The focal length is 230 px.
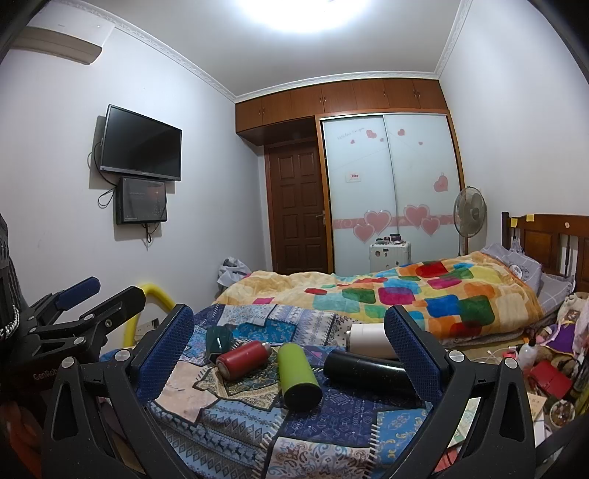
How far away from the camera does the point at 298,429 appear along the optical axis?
0.859 ft

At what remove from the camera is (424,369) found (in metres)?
0.07

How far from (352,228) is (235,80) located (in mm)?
2076

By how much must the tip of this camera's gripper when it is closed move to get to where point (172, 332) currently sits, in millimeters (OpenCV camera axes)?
(-53, 3, -43)

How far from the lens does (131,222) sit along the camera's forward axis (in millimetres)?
1137

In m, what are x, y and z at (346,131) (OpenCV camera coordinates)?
(0.615, -1.188, 2.140)

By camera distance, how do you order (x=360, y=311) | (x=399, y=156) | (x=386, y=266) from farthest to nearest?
(x=399, y=156) → (x=386, y=266) → (x=360, y=311)

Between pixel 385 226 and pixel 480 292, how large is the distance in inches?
59.27

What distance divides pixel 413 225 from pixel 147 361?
2366 millimetres

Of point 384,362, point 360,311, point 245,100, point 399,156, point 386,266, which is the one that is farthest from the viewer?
point 245,100

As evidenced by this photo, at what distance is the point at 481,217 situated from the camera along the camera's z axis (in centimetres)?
136.8

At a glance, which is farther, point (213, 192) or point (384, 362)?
point (213, 192)

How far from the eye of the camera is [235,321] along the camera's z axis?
33.61 inches

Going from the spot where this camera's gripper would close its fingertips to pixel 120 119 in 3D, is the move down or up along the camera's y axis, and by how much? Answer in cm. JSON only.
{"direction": "up", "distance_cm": 80.0}

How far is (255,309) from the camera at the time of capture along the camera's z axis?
2.815 feet

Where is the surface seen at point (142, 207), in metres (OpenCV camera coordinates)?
(-0.917, -0.233, 1.212)

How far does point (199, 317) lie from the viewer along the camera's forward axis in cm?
93.1

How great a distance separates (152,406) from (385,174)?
238.8cm

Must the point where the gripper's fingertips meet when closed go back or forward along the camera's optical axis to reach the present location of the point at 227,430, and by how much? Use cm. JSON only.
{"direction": "forward", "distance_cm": 13.1}

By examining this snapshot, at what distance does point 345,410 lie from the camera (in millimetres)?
295

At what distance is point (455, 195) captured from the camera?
182.7 cm

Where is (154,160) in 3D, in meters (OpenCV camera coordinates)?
(-0.907, -0.570, 1.278)

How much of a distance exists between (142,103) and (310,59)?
62.87 inches

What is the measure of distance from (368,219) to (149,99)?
224.0 centimetres

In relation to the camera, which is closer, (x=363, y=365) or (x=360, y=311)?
(x=363, y=365)

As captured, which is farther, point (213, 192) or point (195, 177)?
point (213, 192)

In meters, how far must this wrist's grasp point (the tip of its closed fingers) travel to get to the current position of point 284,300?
0.76
